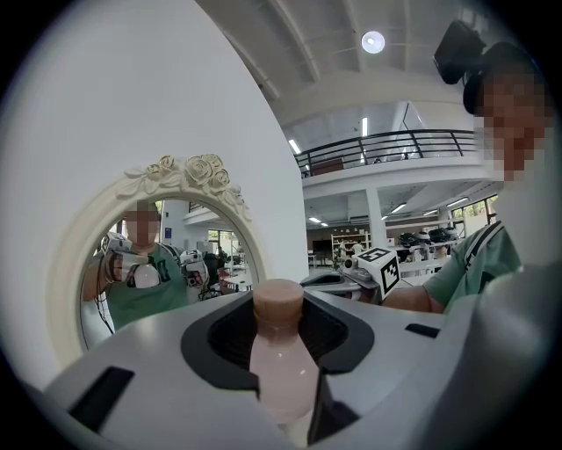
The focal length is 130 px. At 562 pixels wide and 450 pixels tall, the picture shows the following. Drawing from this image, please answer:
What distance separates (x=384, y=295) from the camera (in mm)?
175

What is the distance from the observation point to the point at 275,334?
87 mm

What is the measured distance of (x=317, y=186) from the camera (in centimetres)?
289.1

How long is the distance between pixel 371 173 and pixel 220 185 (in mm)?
3046

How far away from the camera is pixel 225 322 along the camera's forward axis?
2.46 inches

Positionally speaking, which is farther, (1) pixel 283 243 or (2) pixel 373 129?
(2) pixel 373 129

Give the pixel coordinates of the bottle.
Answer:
[282, 366]

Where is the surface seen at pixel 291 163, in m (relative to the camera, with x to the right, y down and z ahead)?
(0.081, -0.448, 0.925)

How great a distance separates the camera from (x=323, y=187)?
2828mm

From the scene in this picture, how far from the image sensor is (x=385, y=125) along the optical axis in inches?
115.25

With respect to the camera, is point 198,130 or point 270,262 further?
point 270,262

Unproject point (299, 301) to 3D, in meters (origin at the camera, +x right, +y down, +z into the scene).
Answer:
(0.013, 0.053, 0.083)

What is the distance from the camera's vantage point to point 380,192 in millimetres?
2599

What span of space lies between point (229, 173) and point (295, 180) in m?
0.723

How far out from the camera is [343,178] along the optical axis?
2.617m

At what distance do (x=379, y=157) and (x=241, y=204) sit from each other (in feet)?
12.371

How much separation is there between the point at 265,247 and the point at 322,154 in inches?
136.81

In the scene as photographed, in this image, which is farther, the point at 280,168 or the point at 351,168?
the point at 351,168
